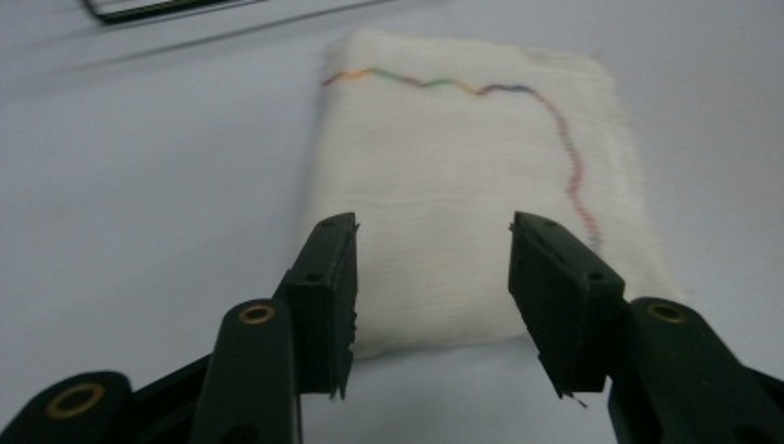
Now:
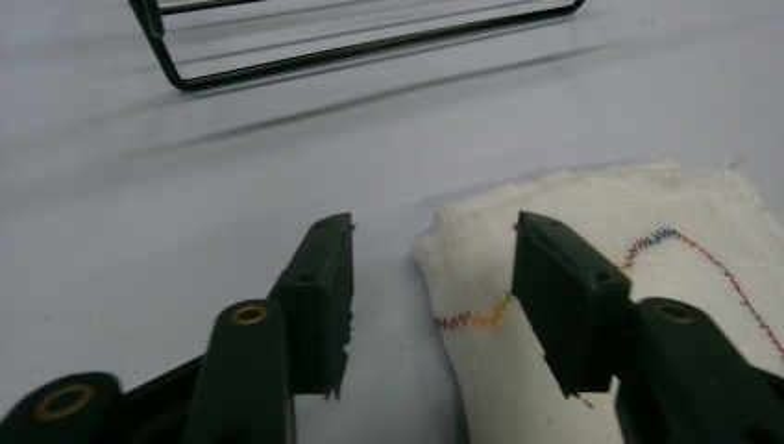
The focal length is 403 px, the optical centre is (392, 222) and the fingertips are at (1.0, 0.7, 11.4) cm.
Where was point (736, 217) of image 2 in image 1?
[582, 86]
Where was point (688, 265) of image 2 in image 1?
[532, 117]
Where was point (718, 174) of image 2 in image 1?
[579, 60]
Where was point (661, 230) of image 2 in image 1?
[519, 85]
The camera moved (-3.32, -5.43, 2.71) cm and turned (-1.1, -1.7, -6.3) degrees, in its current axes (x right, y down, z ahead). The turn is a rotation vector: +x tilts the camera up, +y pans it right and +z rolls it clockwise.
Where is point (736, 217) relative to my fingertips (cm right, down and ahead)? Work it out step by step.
Match in image 1: (582, 86)
Lens distortion: small
With the camera's turn undone = (582, 86) rotated by (1.1, 1.7, 6.3) degrees = (613, 98)
Parallax in x = 613 − 736 = -123 px
Pixels from centre = 613 − 392 = 221 px
Depth = (focal length × move right − pixels from centre × move ahead) ÷ parallax = (403 × (-3.32) − 221 × 2.71) ÷ (-123) = (-1337.96 − 598.91) ÷ (-123) = -1936.87 ÷ (-123) = 15.7 cm
Right of the camera ≈ 13.6 cm
Down from the camera ≈ -0.2 cm
From the fingertips = (right, down, depth) − fingertips = (13.6, -0.2, 15.7) − (1.0, 0.7, 11.4) = (12.6, -0.9, 4.3) cm
Between the fingers? no
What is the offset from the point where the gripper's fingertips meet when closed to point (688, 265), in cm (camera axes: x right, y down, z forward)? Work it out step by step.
Match in image 1: (532, 117)
Lens distortion: small
With the camera's turn undone = (532, 117) rotated by (1.1, 1.7, 6.3) degrees = (558, 124)
Parallax in y = 124 − 265 = -141 px
Pixels from centre = 124 − 222 = -98 px
Depth = (focal length × move down − pixels from centre × move ahead) ÷ parallax = (403 × (-5.43) − (-98) × 2.71) ÷ (-141) = (-2188.29 − (-265.58)) ÷ (-141) = -1922.71 ÷ (-141) = 13.6 cm
Right of the camera = (x − centre x) × depth ÷ focal length = (688 − 392) × 13.6 ÷ 403 = 10.0 cm
Down from the camera = (y − centre y) × depth ÷ focal length = (265 − 222) × 13.6 ÷ 403 = 1.5 cm
From the fingertips = (right, down, depth) − fingertips = (10.0, 1.5, 13.6) − (1.0, 0.7, 11.4) = (9.0, 0.8, 2.2) cm
Between the fingers? no
